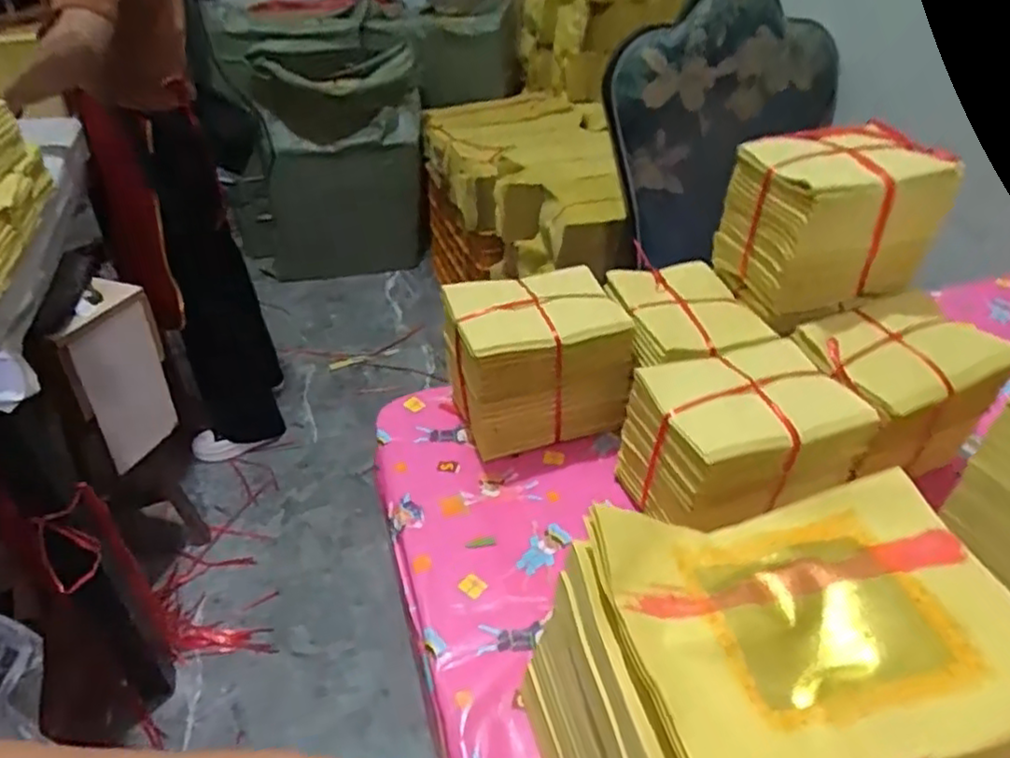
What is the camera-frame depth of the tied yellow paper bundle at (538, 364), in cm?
69.9
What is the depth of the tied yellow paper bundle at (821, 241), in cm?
67.4
